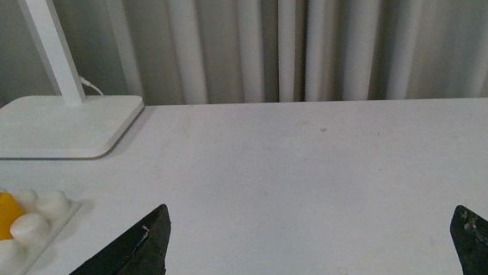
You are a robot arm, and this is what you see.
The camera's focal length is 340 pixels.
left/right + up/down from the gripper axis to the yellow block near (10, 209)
Left by 24.4 centimeters, then down by 13.7 centimeters.
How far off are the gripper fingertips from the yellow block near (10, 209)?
31.8 centimeters.
